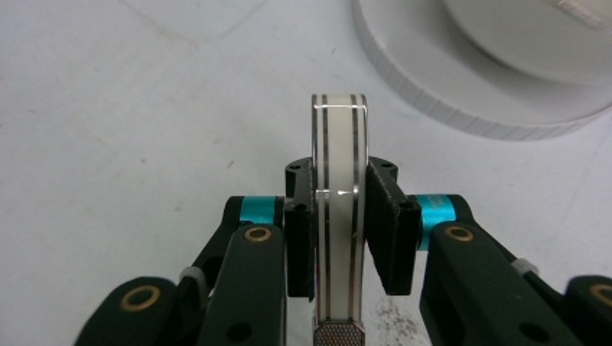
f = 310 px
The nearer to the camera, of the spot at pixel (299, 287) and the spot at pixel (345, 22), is the spot at pixel (299, 287).
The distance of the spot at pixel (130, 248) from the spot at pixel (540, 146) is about 21 centimetres.
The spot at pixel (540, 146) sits 16 centimetres from the camera.
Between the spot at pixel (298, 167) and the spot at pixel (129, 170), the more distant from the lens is the spot at pixel (129, 170).
